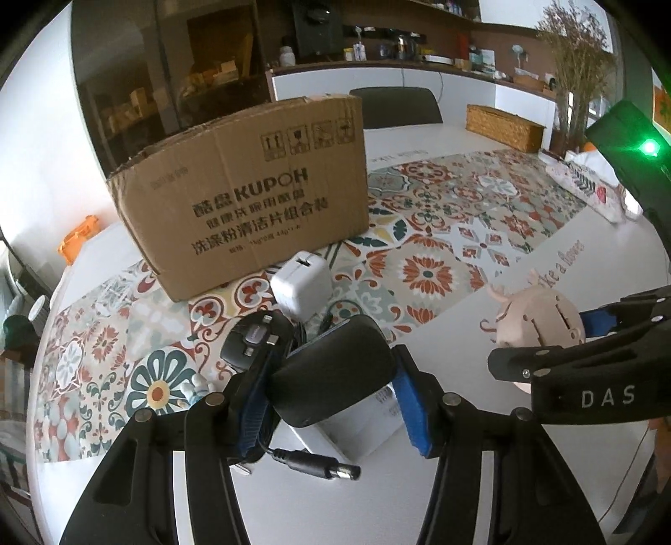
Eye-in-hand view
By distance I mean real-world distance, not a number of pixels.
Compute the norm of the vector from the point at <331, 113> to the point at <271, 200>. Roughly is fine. 9 centimeters.
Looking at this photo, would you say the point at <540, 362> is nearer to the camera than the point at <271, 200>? Yes.
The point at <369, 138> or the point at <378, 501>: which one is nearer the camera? The point at <378, 501>.
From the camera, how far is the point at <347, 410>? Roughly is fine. 16 centimeters.
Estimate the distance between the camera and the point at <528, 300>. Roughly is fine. 12 centimeters.
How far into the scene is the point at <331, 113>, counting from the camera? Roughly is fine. 18 centimeters.
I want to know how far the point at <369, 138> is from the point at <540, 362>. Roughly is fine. 65 centimeters.
